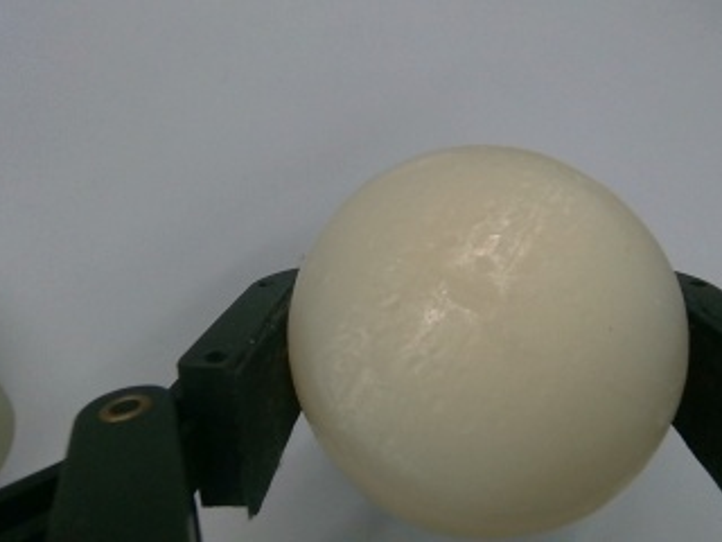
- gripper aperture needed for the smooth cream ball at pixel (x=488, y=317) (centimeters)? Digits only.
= 6.0
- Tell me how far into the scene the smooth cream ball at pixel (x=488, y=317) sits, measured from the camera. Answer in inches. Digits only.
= 2.7
